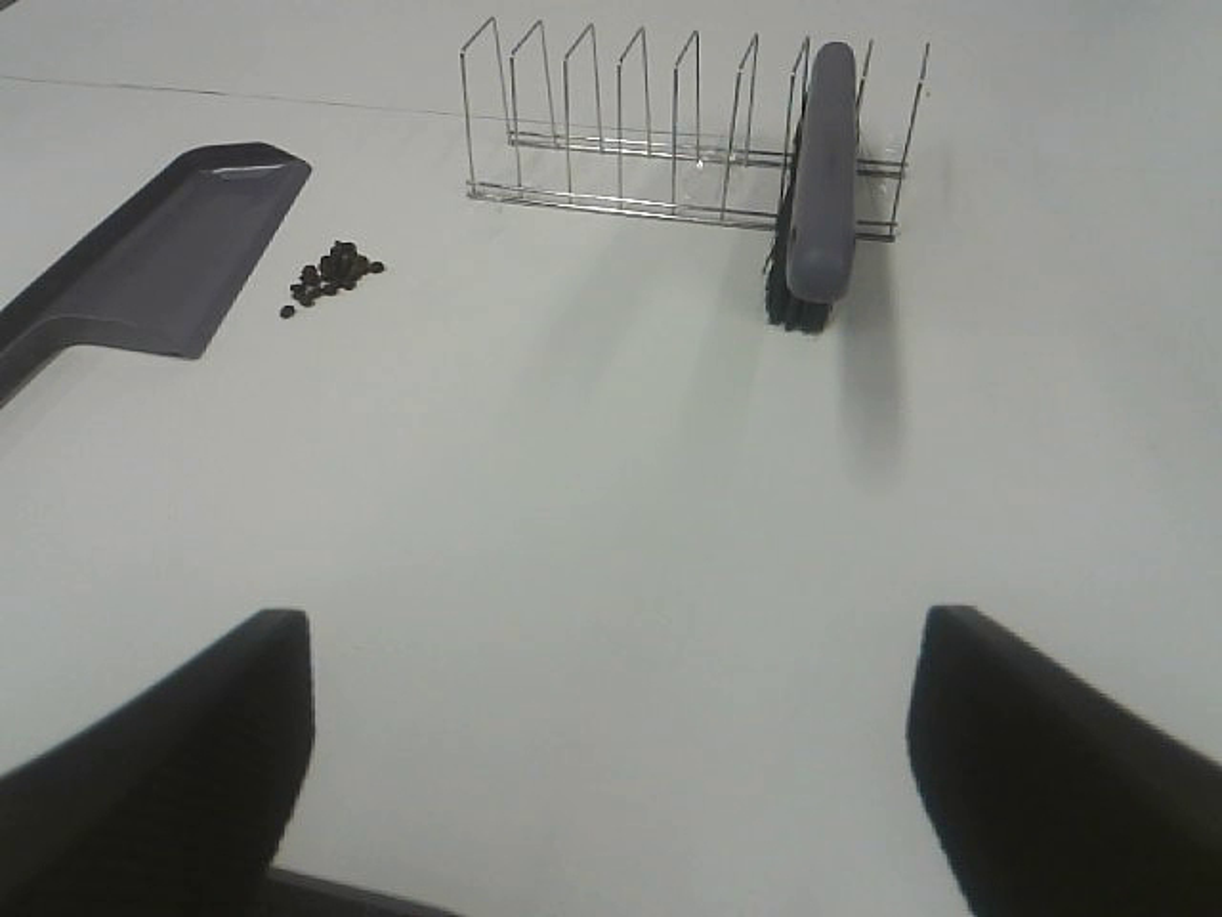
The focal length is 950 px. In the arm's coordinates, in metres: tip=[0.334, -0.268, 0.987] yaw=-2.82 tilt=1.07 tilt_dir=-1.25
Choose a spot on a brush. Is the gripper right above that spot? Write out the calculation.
Brush: pixel (825, 165)
Where the gripper would land: below the image
Gap right in the image ≈ 0.111 m
Gap up in the image ≈ 0.343 m
Image right, in the arm's axes = (cos(yaw), sin(yaw)) = (cos(-2.82), sin(-2.82)) = (-0.949, -0.316)
Image up, in the arm's axes = (-sin(yaw), cos(yaw)) = (0.316, -0.949)
Move = gap right × image right + gap up × image up = 0.111 × (-0.949, -0.316) + 0.343 × (0.316, -0.949) = (0.003, -0.361) m
Target = tip + move = (0.334, -0.268) + (0.003, -0.361) = (0.337, -0.629) m
Distance to move = √(0.003² + (-0.361)²) = 0.361 m
Lined up (within 0.02 m)? 0.361 ≥ 0.02, so no
